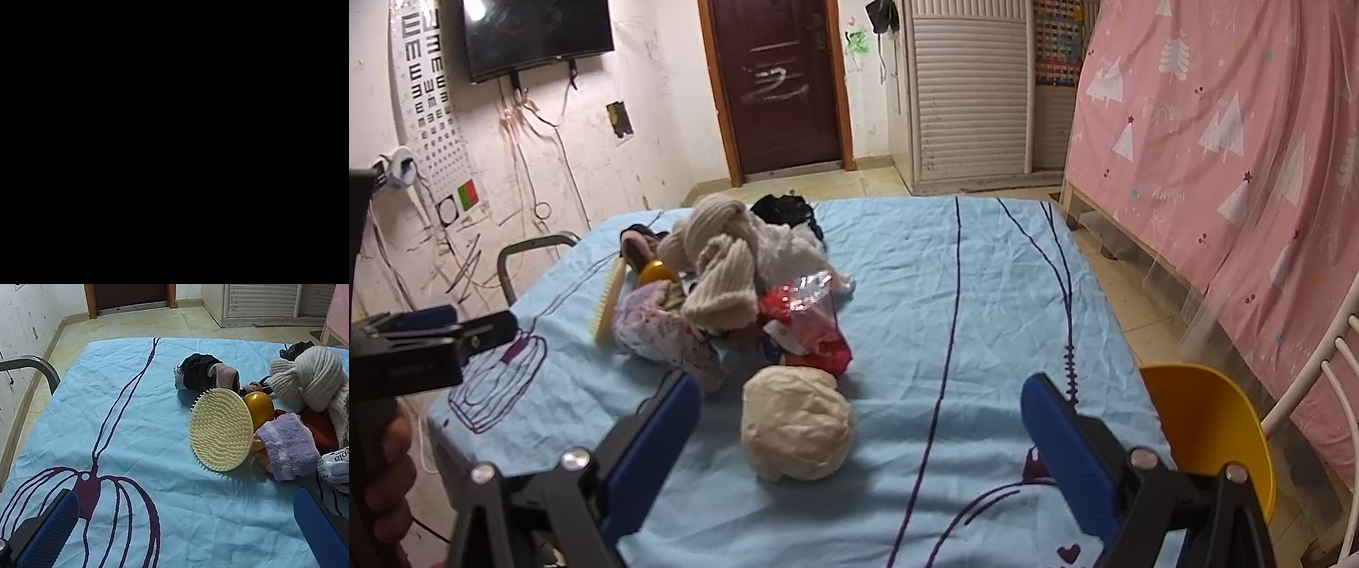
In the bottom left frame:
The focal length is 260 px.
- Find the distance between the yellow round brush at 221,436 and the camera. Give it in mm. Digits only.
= 214
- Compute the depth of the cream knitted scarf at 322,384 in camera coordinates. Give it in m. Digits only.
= 0.198
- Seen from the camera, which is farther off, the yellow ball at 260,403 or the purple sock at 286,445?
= yellow ball
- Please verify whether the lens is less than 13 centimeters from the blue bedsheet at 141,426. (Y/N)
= N
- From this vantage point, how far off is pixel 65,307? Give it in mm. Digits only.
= 2233
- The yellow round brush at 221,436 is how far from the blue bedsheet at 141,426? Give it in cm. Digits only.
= 8.3
